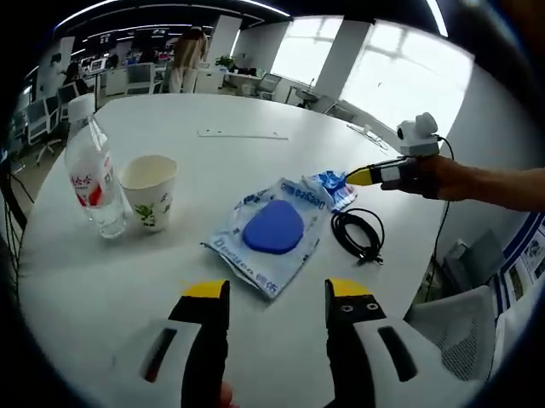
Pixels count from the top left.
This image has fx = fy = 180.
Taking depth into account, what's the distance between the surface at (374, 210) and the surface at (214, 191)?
Roughly 0.368 m in a straight line.
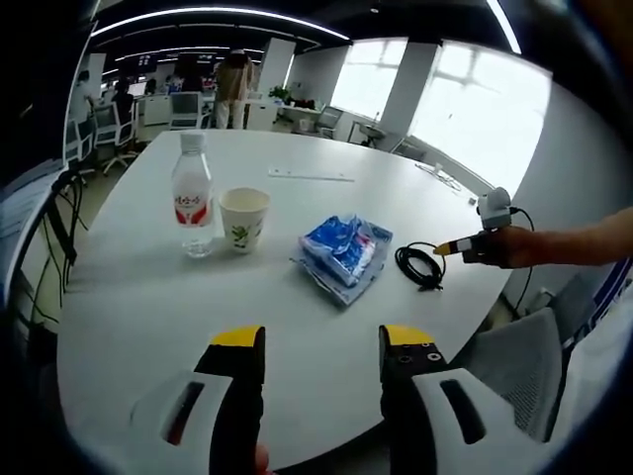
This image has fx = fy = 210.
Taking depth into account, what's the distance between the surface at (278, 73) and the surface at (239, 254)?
Roughly 6.194 m in a straight line.
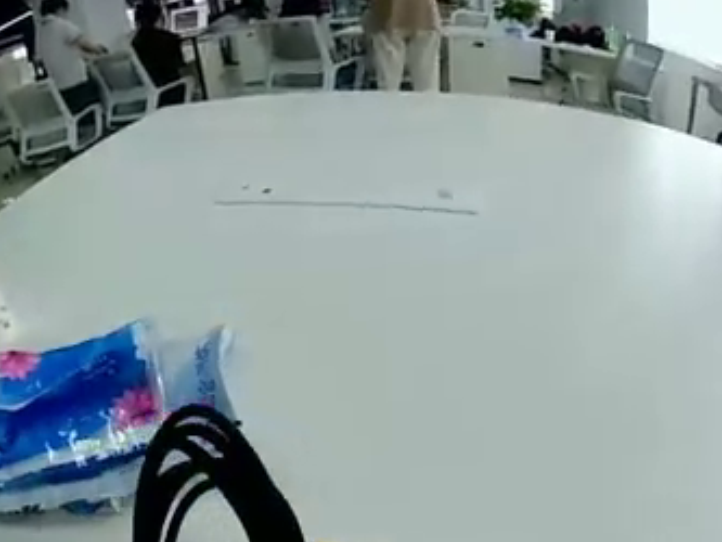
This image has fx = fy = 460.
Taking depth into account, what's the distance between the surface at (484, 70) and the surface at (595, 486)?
Roughly 3.024 m in a straight line.
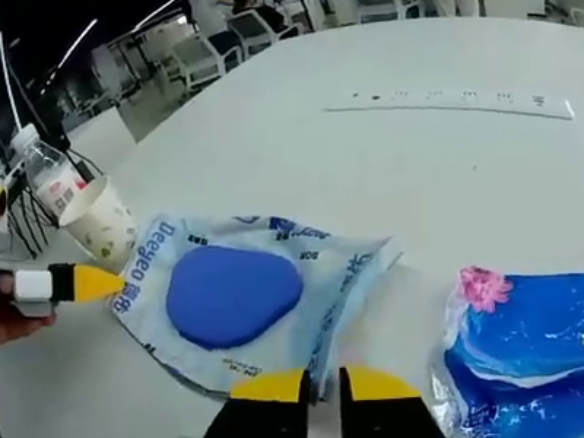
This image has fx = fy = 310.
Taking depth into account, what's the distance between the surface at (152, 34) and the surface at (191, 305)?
Roughly 5.499 m in a straight line.
